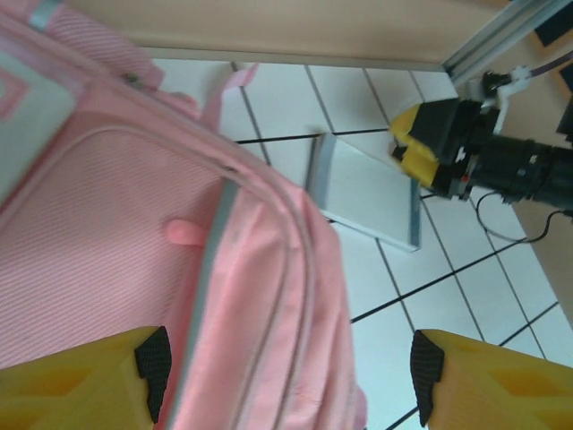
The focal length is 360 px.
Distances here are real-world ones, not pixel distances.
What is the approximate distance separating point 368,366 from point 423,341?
27.2 centimetres

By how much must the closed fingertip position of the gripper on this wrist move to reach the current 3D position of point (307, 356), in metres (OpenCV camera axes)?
(0.013, 0.054, 0.131)

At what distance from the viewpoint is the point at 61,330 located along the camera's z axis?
0.598 ft

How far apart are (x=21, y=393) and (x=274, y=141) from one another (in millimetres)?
334

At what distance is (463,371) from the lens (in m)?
0.070

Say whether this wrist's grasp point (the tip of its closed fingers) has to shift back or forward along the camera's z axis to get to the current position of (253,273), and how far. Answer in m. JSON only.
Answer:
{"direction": "forward", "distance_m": 0.128}

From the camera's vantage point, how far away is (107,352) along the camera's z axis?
0.075 meters

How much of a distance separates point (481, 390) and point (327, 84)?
1.402 feet

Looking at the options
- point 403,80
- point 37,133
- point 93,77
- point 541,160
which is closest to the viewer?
point 37,133

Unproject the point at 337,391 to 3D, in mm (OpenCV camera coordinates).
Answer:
(34, 112, 228)

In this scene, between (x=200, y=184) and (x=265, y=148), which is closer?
(x=200, y=184)

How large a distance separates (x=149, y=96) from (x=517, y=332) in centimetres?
50.1

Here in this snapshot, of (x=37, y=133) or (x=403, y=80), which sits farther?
(x=403, y=80)

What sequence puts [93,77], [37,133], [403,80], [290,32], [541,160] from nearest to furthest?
[37,133] < [93,77] < [541,160] < [290,32] < [403,80]

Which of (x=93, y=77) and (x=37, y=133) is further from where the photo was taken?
(x=93, y=77)

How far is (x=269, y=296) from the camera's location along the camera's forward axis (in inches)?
8.59

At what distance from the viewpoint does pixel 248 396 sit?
7.83 inches

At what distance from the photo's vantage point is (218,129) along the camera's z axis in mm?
335

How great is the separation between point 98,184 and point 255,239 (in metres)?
0.102

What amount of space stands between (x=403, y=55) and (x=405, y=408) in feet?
1.595

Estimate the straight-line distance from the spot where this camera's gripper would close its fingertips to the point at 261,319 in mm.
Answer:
124

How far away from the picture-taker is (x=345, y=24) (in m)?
0.433

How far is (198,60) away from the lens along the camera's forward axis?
14.32 inches

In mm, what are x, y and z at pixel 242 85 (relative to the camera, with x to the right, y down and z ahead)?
(-46, -141, 379)

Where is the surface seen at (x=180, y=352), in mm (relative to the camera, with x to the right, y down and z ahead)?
(-59, 76, 199)

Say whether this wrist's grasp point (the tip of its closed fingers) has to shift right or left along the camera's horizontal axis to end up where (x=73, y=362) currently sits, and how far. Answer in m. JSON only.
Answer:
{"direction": "left", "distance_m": 0.044}

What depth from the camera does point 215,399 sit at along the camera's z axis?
0.649 feet
